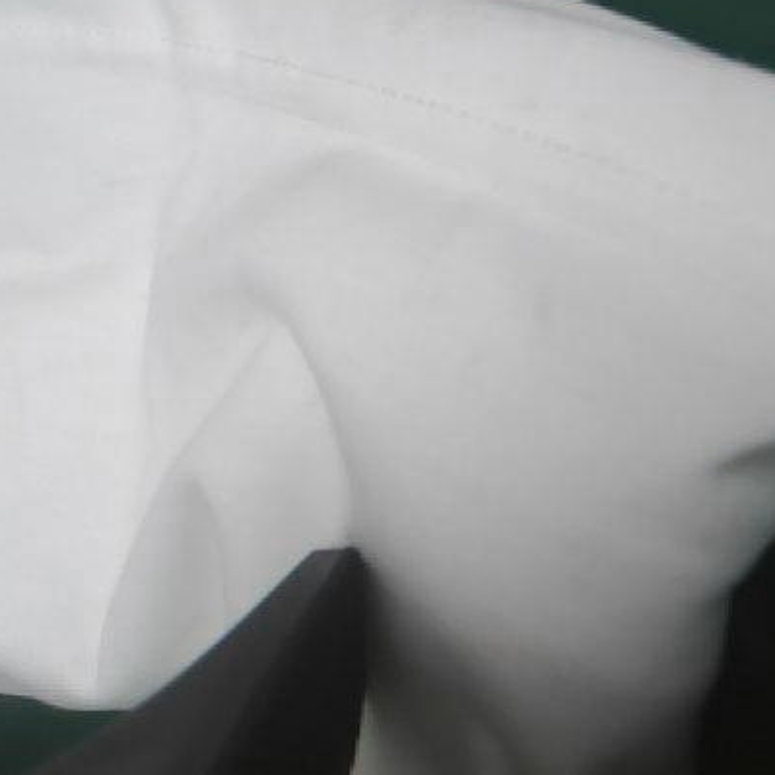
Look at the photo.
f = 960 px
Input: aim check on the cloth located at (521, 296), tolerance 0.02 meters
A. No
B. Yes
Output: A
